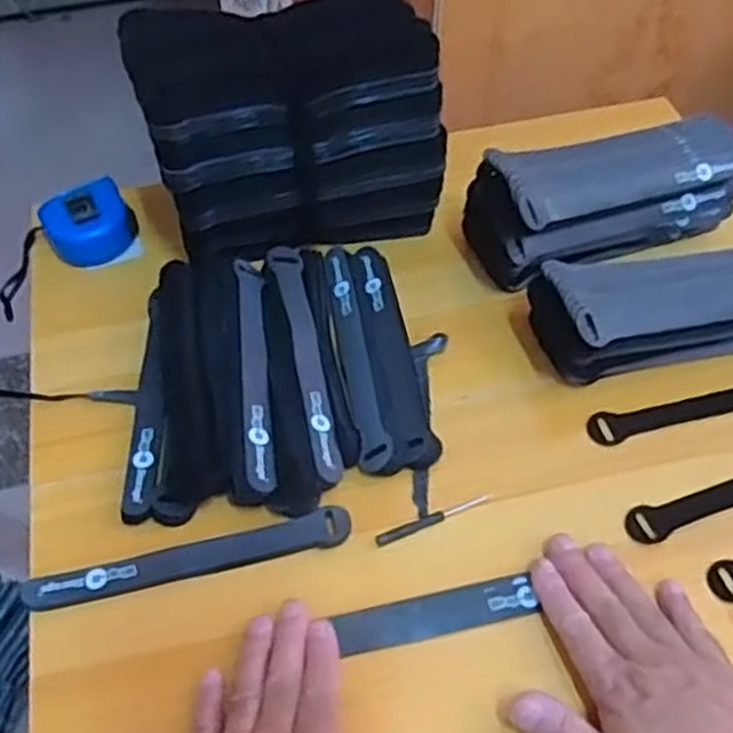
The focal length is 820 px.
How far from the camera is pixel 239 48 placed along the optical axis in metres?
0.57

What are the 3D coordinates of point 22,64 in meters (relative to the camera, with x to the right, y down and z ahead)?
(-0.772, -0.676, 1.836)

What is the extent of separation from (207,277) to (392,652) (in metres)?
0.30

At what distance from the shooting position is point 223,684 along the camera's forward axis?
44.9cm

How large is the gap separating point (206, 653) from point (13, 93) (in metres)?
1.76

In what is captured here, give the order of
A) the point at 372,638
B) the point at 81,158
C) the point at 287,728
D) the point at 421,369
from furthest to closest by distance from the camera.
1. the point at 81,158
2. the point at 421,369
3. the point at 372,638
4. the point at 287,728

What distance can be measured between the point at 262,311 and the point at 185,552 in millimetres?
182

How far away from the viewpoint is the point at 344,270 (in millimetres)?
634

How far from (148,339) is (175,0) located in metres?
1.50

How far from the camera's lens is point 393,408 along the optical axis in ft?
1.81

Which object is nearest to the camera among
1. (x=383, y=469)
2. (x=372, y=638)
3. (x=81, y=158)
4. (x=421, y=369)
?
(x=372, y=638)

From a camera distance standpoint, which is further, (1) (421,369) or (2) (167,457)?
(1) (421,369)

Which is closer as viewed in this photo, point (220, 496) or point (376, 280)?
point (220, 496)

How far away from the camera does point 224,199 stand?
592 mm

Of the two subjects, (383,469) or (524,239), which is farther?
(524,239)

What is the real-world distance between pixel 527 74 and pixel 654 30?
13.3cm

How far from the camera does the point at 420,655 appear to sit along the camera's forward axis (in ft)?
1.54

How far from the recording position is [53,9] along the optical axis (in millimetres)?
1809

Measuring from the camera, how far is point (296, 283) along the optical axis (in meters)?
0.60

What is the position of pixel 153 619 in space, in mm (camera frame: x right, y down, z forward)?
(-124, 147, 468)

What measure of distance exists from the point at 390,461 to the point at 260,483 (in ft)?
0.28

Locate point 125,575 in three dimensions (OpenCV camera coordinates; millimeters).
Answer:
(-148, 128, 492)

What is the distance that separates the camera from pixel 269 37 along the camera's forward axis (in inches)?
22.37
